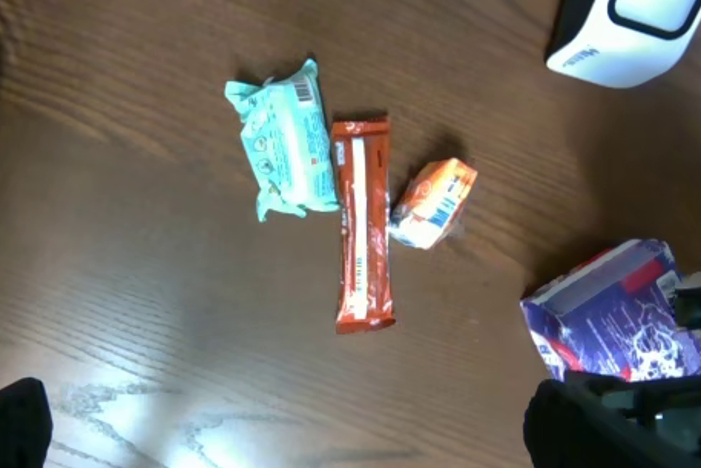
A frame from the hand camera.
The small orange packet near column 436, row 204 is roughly 0.047 m across.
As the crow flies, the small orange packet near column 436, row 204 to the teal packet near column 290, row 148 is 0.122 m.
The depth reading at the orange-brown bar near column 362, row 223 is 0.415 m.
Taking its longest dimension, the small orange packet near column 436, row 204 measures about 0.078 m.
